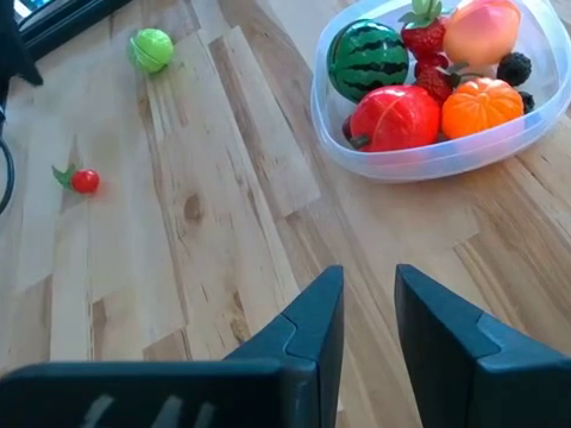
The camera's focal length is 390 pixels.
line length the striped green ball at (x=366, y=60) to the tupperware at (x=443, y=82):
5.9 centimetres
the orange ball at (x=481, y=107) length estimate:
5.3 centimetres
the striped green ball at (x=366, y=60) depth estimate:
28.9 centimetres
